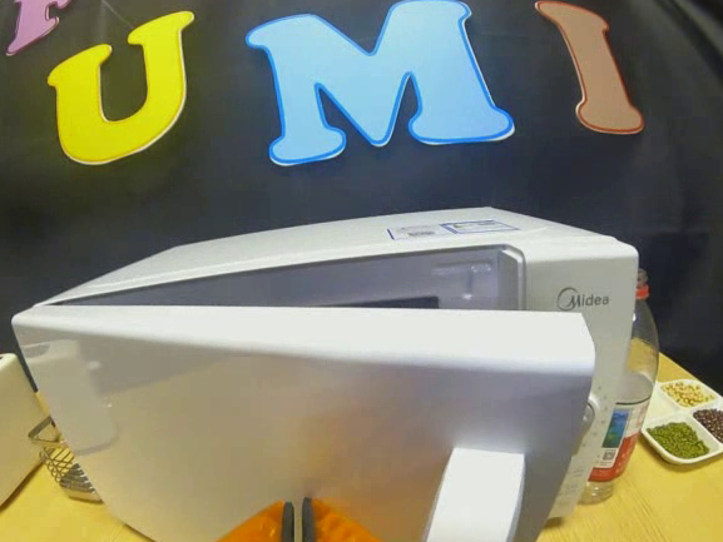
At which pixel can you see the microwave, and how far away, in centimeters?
[366, 288], 20.5 centimeters

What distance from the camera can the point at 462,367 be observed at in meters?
0.101

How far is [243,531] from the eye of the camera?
9.7 cm

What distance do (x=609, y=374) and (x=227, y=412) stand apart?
20.5 centimetres

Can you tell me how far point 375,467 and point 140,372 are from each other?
4.12 inches

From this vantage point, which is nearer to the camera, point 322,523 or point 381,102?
point 322,523

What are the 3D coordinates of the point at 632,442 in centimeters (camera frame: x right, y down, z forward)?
(22.0, 13.6, 24.3)

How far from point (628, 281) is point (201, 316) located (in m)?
0.206

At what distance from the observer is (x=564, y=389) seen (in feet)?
0.307

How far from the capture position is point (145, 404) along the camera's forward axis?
0.501ft

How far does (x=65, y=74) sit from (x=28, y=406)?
686 mm

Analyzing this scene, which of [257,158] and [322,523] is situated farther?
[257,158]

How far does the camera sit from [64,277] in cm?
60.2

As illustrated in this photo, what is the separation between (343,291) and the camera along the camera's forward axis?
0.673 ft

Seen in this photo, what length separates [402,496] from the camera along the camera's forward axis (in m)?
0.118

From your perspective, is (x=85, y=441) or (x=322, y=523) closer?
(x=322, y=523)

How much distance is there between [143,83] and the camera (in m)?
0.555

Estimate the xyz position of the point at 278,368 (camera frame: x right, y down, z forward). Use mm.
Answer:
(-25, 34, 119)
